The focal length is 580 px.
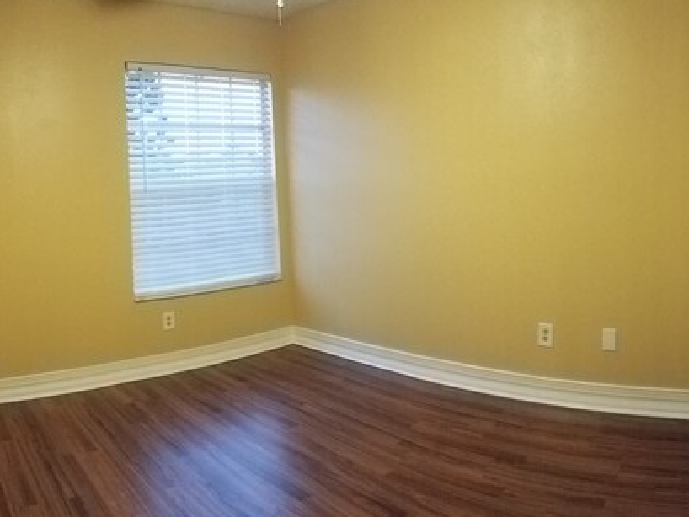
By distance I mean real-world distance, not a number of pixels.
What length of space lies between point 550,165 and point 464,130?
1.82 ft

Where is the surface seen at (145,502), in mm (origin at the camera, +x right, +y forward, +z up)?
(-761, 2266, -938)

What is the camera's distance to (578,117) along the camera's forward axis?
113 inches

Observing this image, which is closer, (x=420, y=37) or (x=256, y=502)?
(x=256, y=502)

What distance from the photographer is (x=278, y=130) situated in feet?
14.6

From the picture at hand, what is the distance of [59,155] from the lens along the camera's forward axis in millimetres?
3607

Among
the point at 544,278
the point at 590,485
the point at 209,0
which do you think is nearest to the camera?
the point at 590,485

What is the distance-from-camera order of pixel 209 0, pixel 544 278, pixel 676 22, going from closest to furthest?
pixel 676 22
pixel 544 278
pixel 209 0

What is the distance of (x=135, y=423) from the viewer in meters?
3.07

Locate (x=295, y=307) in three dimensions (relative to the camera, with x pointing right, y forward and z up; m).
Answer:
(-0.38, 4.58, -0.38)

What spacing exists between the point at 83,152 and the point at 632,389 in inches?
136

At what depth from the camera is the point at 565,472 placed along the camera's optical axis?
2323 mm

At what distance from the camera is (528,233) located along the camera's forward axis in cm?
308

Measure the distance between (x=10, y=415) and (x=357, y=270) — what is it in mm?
2221

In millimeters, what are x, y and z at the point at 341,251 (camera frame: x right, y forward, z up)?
(-20, 4141, 50)

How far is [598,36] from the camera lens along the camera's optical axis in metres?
2.77

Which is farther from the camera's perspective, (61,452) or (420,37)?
(420,37)

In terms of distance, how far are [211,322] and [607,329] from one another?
8.62 feet

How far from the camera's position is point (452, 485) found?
2272 mm

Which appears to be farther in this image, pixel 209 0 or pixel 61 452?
pixel 209 0

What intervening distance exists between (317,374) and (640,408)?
190cm

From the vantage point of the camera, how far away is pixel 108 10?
12.0 ft

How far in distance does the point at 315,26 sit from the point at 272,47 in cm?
42
